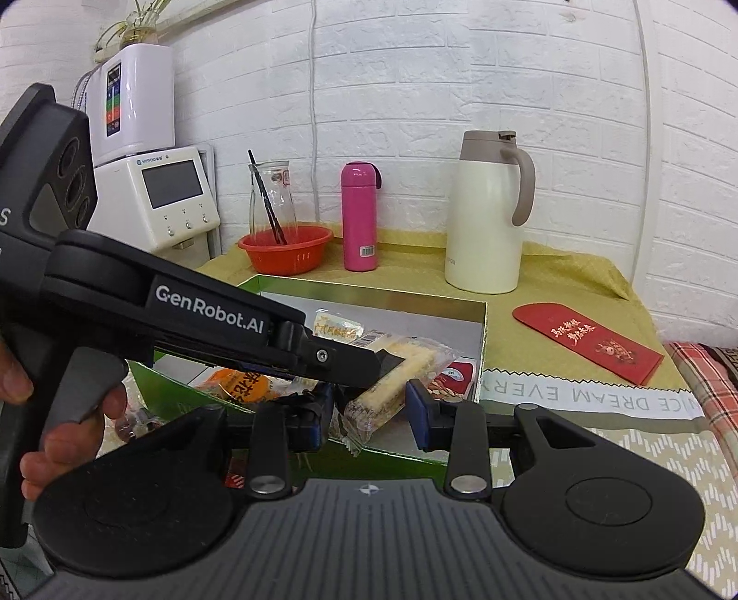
In the comparison between pixel 282,133 and pixel 623,422, the closer to the camera is pixel 623,422.
Comparing pixel 546,43 with pixel 144,227, the nearer to the camera is pixel 546,43.
The distance of pixel 324,158 from pixel 546,43 is about 50 cm.
In the depth comparison of pixel 595,354 and pixel 324,158, the closer one is pixel 595,354.
